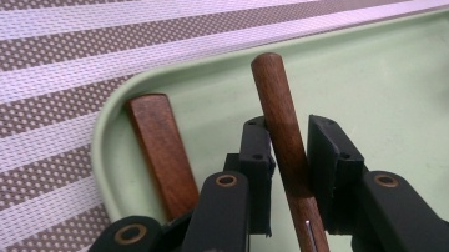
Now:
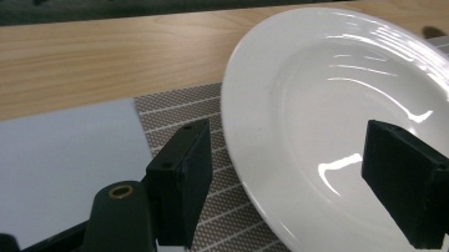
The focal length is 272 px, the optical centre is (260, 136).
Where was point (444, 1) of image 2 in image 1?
out of view
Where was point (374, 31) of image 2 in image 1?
out of view
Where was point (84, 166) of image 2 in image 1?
out of view
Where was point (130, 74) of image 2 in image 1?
out of view
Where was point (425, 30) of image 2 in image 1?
out of view
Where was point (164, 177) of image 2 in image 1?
on the gripper
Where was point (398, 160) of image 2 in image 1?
on the gripper
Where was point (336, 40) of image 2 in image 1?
out of view
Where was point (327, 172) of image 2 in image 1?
out of view
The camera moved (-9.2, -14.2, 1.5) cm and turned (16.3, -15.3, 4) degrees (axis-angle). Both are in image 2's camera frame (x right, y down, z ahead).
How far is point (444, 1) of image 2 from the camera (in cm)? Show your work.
Match in image 1: out of view, so can't triangulate
Depth ≈ 41.3 cm
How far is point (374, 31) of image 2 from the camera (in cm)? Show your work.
Match in image 1: out of view, so can't triangulate
Depth ≈ 21.9 cm
